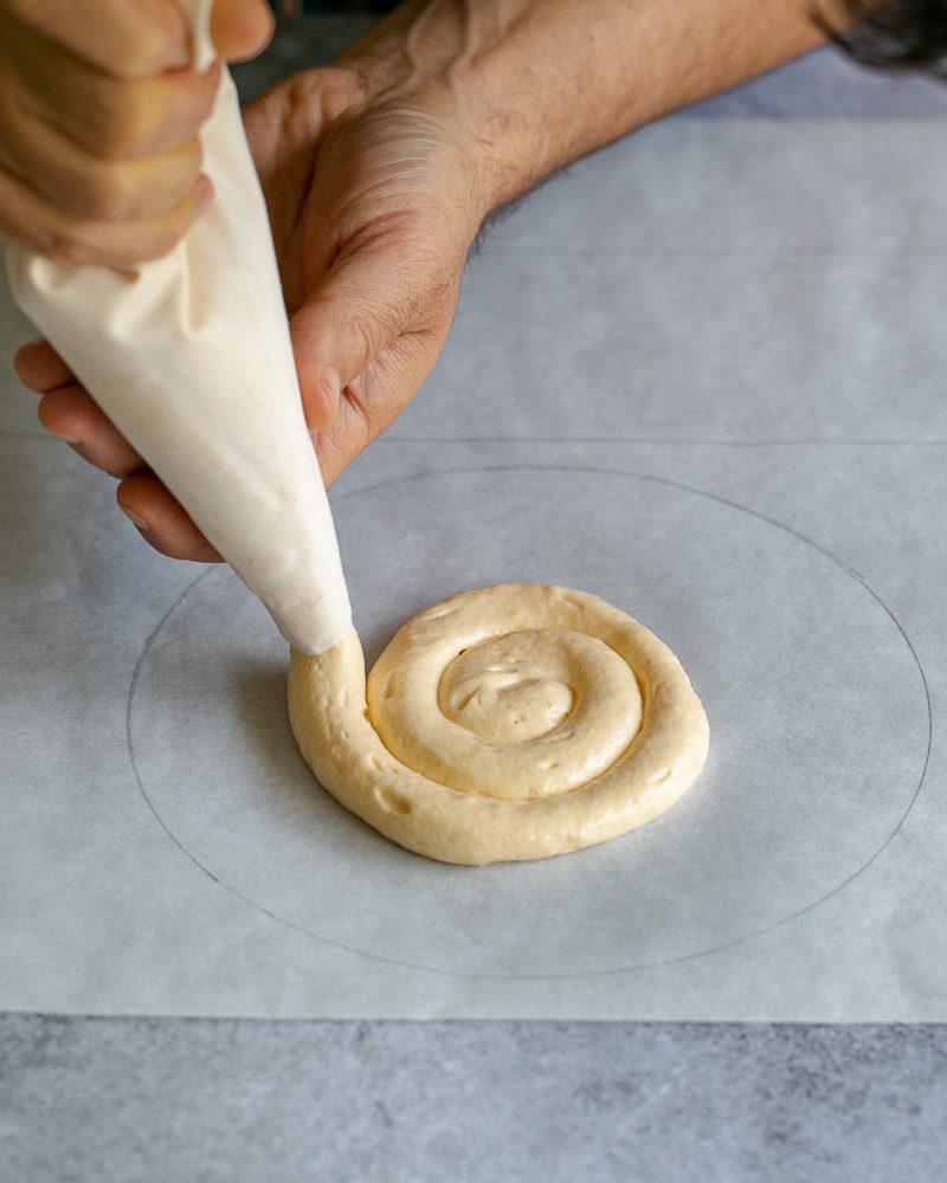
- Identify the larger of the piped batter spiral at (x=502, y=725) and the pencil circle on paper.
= pencil circle on paper
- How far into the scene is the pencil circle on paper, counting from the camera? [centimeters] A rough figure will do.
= 51
